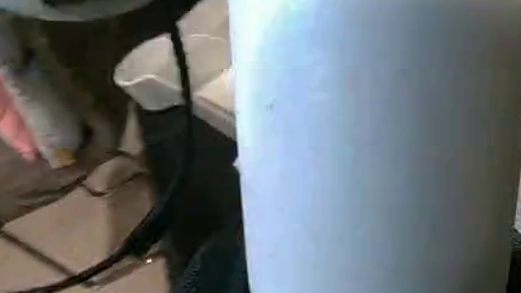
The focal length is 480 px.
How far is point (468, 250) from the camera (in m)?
0.063
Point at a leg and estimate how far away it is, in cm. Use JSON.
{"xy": [387, 137], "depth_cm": 5.6}
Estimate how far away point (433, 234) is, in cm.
6.0
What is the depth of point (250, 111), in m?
0.062
